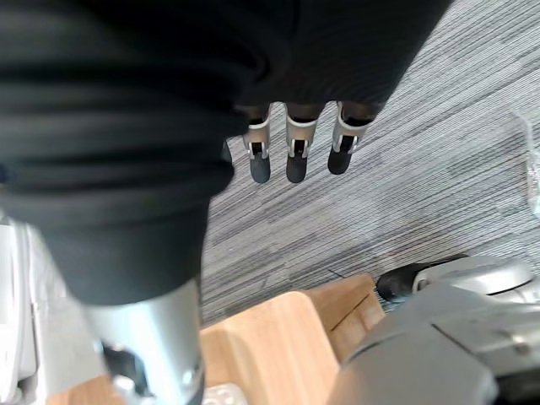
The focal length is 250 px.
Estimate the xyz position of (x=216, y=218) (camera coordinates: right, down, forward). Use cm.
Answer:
(-13.3, 1.6, 72.6)

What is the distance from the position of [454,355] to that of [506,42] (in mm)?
683

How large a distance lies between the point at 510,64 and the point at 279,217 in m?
0.563

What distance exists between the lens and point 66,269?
0.056m

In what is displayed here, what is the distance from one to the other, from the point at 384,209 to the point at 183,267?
582 millimetres

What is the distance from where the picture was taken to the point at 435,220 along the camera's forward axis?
0.534m

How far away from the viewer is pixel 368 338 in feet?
0.446

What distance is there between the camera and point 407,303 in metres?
0.179

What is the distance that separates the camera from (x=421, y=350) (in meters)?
0.110

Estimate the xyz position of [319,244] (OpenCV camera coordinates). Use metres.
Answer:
(0.137, 0.077, 0.620)

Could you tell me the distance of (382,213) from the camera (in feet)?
1.871

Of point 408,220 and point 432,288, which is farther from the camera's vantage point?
point 408,220

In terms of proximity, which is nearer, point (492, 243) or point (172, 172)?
point (172, 172)

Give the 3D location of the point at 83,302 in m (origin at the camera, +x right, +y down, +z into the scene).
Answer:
(-0.043, 0.022, 0.061)

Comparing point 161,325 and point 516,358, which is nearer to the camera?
point 161,325

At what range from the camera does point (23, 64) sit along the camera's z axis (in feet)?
0.121

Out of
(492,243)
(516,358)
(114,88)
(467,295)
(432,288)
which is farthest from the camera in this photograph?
(492,243)

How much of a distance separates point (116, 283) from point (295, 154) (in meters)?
0.139

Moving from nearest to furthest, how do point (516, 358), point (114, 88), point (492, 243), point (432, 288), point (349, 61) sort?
point (114, 88) < point (349, 61) < point (516, 358) < point (432, 288) < point (492, 243)

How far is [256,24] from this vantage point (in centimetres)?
4.8

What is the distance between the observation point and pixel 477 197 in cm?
51.0

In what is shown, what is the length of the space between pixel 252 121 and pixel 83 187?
0.327ft

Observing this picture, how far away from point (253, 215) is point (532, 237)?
58.0cm
